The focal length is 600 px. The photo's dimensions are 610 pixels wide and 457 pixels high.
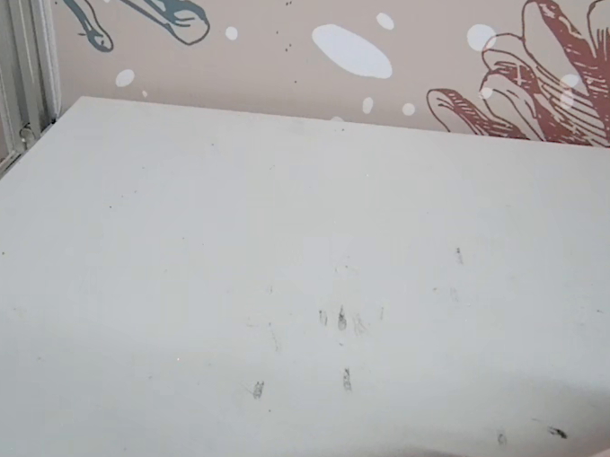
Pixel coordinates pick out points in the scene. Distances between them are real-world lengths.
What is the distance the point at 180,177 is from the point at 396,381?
0.199 m

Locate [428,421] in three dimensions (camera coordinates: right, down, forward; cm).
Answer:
(4.8, 7.5, 27.0)

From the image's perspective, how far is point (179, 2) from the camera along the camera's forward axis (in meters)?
0.471

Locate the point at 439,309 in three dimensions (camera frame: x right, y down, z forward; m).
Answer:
(0.064, 0.038, 0.327)

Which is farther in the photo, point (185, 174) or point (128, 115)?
point (128, 115)

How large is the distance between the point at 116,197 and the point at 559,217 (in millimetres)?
273

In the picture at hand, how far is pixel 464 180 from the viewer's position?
0.434 m

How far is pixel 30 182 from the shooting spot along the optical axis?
38.5 cm

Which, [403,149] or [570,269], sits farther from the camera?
[403,149]

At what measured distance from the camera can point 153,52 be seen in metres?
0.492

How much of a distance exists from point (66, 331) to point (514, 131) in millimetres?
368

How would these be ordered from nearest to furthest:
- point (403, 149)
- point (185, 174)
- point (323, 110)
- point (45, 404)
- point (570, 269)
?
point (45, 404)
point (570, 269)
point (185, 174)
point (403, 149)
point (323, 110)

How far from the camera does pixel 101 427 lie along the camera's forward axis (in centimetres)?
24.4

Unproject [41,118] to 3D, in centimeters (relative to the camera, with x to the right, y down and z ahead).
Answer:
(-23.5, -9.2, 50.4)

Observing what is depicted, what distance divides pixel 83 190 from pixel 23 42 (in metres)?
0.168

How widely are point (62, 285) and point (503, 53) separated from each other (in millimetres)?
350

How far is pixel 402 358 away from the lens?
0.974 feet

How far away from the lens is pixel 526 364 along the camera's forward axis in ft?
0.996

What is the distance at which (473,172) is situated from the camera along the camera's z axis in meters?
0.441

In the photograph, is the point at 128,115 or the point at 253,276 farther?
the point at 128,115

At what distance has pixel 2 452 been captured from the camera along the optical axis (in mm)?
228

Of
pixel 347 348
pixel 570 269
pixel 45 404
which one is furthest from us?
pixel 570 269

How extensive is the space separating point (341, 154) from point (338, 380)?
0.203 meters
